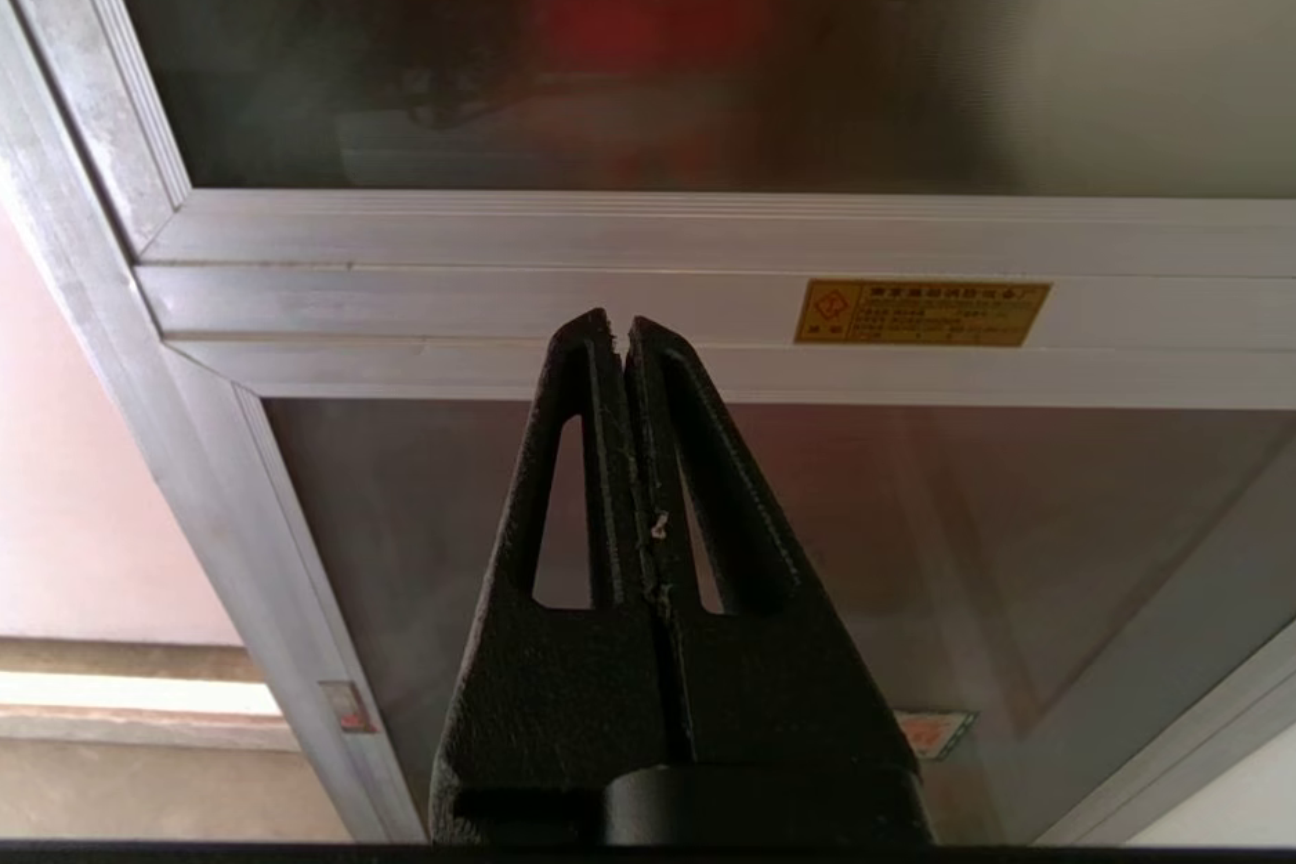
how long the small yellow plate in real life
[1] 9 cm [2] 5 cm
1
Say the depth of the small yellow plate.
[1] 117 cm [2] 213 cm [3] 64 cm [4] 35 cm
4
